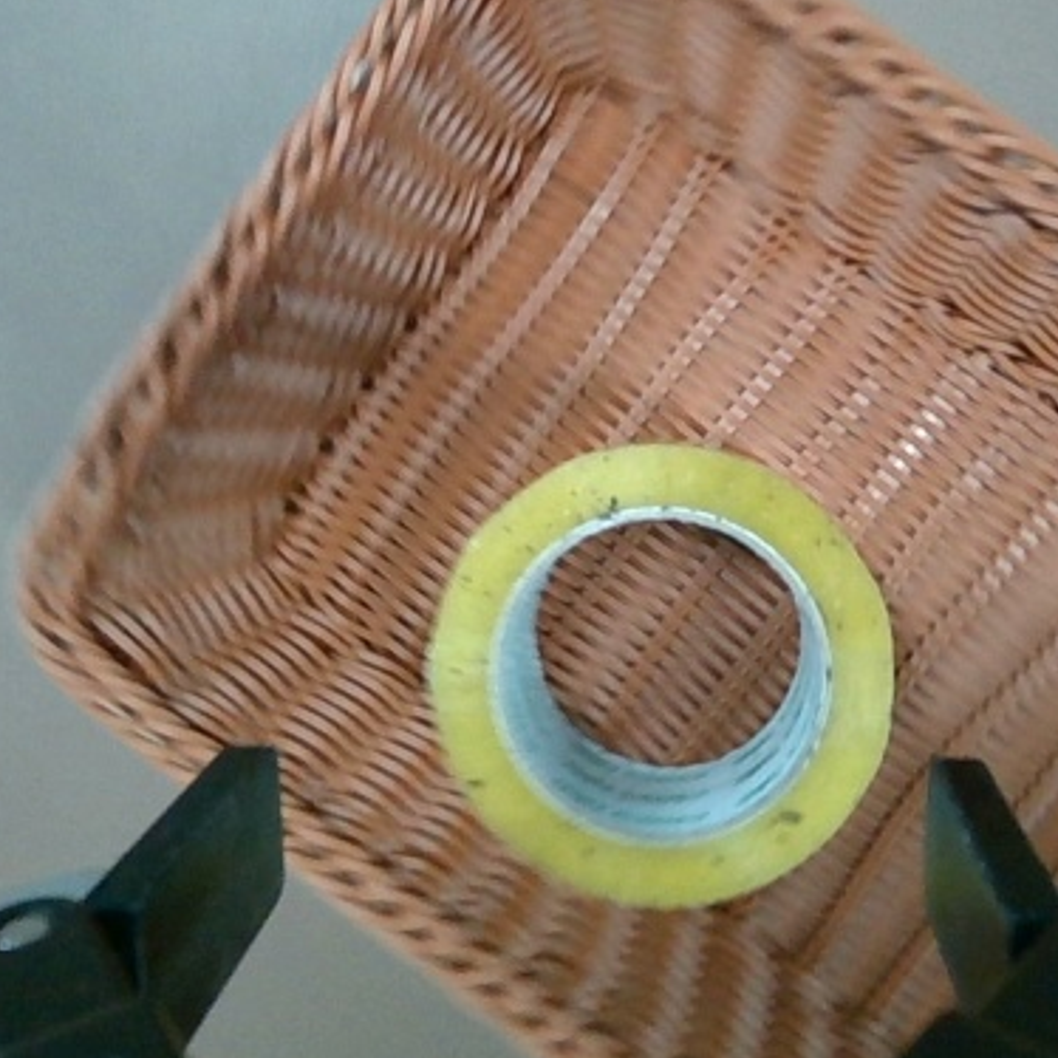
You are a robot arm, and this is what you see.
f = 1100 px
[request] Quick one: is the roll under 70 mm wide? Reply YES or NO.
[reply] NO
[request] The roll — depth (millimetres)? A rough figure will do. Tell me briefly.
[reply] Close to 266 mm.
